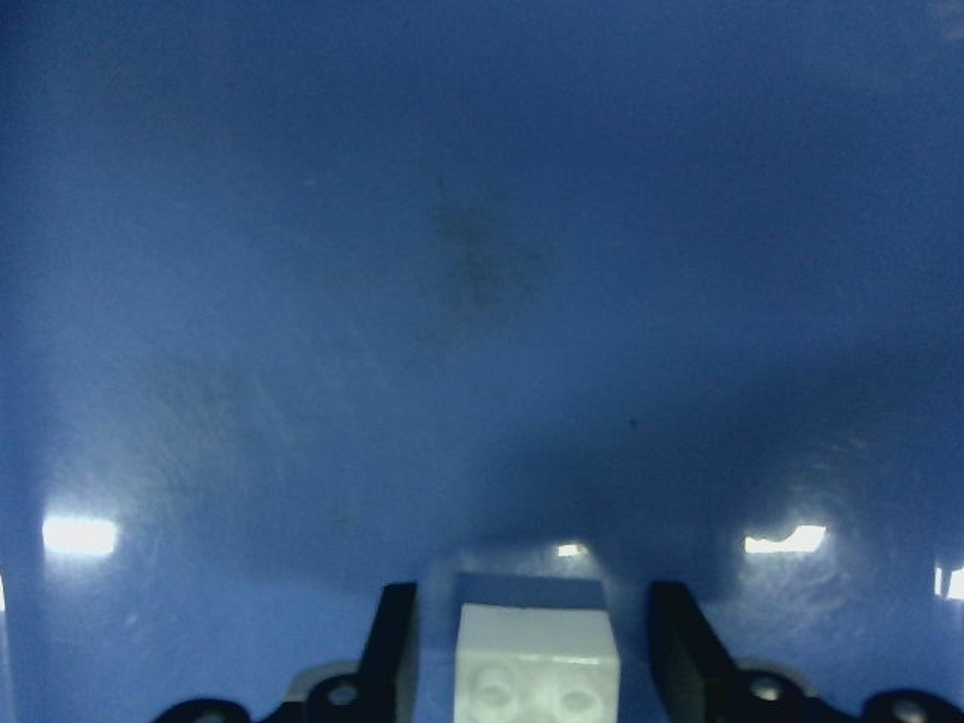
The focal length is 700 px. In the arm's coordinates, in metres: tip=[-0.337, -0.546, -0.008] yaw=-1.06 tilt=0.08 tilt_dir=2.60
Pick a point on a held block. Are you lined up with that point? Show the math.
Held block: pixel (538, 658)
Going straight down, the gripper lands at: (540, 614)
Offset right in the image ≈ 0.000 m
Offset up in the image ≈ 0.004 m
Image right, in the arm's axes = (cos(yaw), sin(yaw)) = (cos(-1.06), sin(-1.06)) = (0.489, -0.872)
Image up, in the arm's axes = (-sin(yaw), cos(yaw)) = (0.872, 0.489)
Move = offset right × image right + offset up × image up = 0.000 × (0.489, -0.872) + 0.004 × (0.872, 0.489) = (0.003, 0.002) m
New position = tip + move = (-0.337, -0.546) + (0.003, 0.002) = (-0.334, -0.544) m
Distance to move = √(0.003² + 0.002²) = 0.004 m
Lined up (within 0.02 m)? 0.004 < 0.02, so yes
